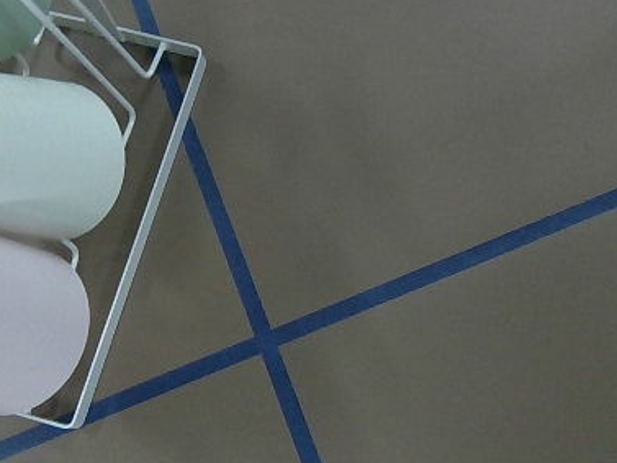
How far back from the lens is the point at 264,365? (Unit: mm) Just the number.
413
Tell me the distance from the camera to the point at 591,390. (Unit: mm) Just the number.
397
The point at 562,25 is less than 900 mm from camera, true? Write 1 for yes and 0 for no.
1
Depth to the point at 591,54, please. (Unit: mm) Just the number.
443
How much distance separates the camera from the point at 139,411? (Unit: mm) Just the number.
411
